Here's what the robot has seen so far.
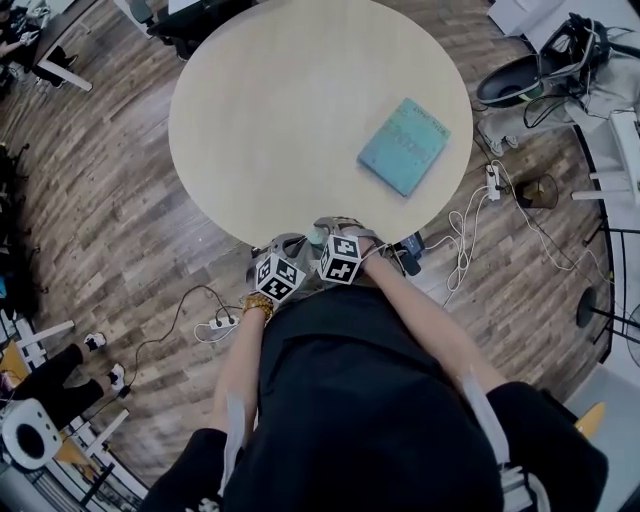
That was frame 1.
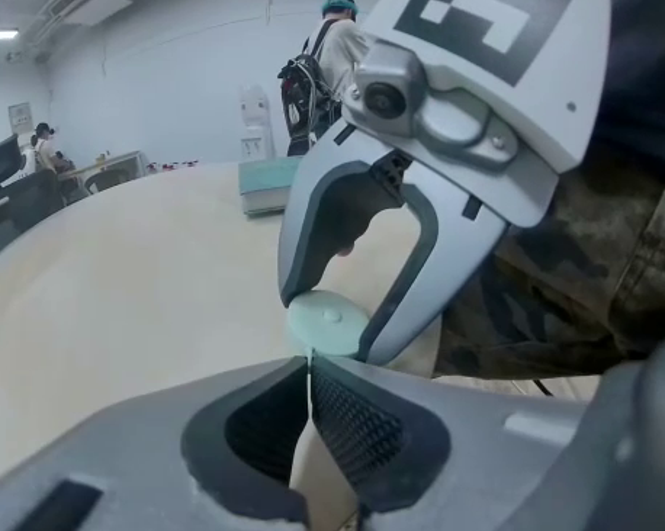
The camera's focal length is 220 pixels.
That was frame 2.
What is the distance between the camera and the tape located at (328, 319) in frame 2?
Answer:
I'd say 13.3 cm.
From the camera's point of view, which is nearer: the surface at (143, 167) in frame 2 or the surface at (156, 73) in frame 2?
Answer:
The closer one is the surface at (156, 73) in frame 2.
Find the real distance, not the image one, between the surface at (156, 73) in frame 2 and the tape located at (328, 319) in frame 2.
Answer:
Straight line: 343.5 cm.
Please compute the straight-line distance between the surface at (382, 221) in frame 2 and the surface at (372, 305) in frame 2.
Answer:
Estimated: 16.4 cm.
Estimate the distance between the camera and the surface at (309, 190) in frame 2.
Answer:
12.4 cm from the camera.
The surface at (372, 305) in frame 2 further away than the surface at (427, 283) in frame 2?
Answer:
yep
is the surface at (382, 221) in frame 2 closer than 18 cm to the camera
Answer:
nope
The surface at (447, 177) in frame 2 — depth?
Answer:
It's 10.2 cm away.
